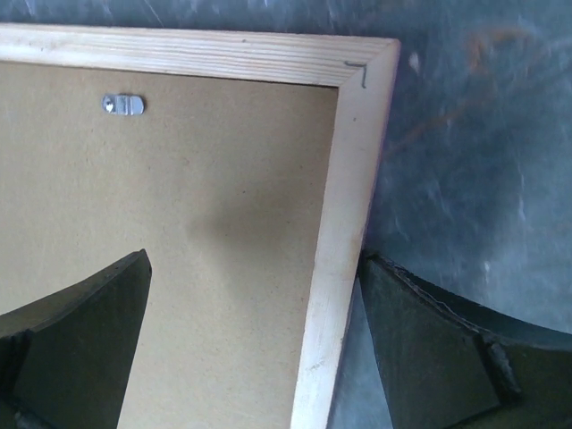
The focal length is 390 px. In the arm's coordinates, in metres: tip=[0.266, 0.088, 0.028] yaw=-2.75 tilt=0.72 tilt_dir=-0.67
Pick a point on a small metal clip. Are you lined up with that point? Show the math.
Small metal clip: at (120, 103)
Where the gripper would land if it went straight down: (267, 246)
Error right in the image ≈ -0.068 m
Error up in the image ≈ 0.058 m
Image right, in the arm's axes = (cos(yaw), sin(yaw)) = (cos(-2.75), sin(-2.75)) = (-0.924, -0.382)
Image up, in the arm's axes = (-sin(yaw), cos(yaw)) = (0.382, -0.924)
Move = error right × image right + error up × image up = -0.068 × (-0.924, -0.382) + 0.058 × (0.382, -0.924) = (0.085, -0.028) m
Goal = tip + move = (0.266, 0.088) + (0.085, -0.028) = (0.351, 0.060) m
Distance to move = √(0.085² + (-0.028)²) = 0.089 m
Lined up (within 0.02 m)? 0.089 ≥ 0.02, so no
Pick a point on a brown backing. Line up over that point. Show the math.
Brown backing: at (36, 183)
Where the gripper would land if it went straight down: (267, 246)
Error right in the image ≈ -0.129 m
Error up in the image ≈ 0.018 m
Image right, in the arm's axes = (cos(yaw), sin(yaw)) = (cos(-2.75), sin(-2.75)) = (-0.924, -0.382)
Image up, in the arm's axes = (-sin(yaw), cos(yaw)) = (0.382, -0.924)
Move = error right × image right + error up × image up = -0.129 × (-0.924, -0.382) + 0.018 × (0.382, -0.924) = (0.126, 0.033) m
Goal = tip + move = (0.266, 0.088) + (0.126, 0.033) = (0.392, 0.121) m
Distance to move = √(0.126² + 0.033²) = 0.130 m
Lined up to begin with (within 0.02 m)? 0.130 ≥ 0.02, so no
